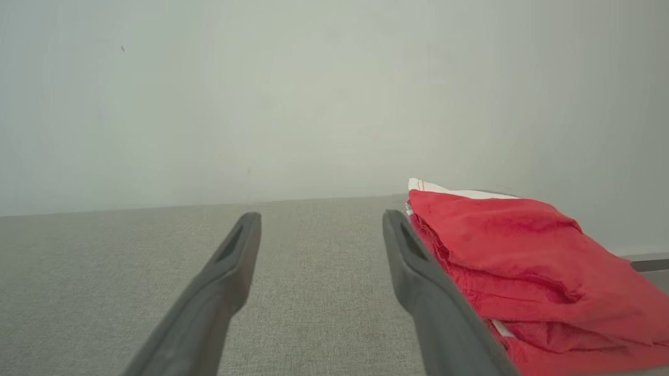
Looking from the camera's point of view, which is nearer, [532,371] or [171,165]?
[532,371]

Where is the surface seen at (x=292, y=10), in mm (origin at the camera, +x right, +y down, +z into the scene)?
(-70, -299, 532)

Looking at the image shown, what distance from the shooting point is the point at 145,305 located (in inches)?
10.95

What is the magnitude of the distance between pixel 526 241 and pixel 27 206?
3.097 feet

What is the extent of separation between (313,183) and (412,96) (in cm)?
26.1

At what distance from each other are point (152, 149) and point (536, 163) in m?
0.798

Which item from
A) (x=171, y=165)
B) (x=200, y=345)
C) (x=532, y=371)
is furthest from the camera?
(x=171, y=165)

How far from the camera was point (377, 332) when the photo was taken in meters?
0.249

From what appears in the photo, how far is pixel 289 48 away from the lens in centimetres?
55.5

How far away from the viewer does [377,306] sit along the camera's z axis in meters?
0.273

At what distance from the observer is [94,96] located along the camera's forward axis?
57.5 cm

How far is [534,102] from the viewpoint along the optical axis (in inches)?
23.56

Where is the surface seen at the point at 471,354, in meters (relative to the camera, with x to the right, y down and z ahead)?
(0.028, 0.034, 0.059)

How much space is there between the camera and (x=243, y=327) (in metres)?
0.255

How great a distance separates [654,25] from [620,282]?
1.972 feet

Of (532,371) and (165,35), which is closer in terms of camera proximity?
(532,371)

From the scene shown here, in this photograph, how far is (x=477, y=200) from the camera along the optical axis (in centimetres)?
32.3

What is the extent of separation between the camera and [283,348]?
23.7 cm

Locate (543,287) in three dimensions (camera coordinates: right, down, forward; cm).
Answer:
(16.0, 7.6, 22.4)

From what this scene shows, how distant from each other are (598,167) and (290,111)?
671 millimetres

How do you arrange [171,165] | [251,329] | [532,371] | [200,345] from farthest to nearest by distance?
[171,165] → [251,329] → [532,371] → [200,345]

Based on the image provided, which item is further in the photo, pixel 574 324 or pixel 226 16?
pixel 226 16

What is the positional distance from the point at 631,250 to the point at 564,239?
2.348 feet
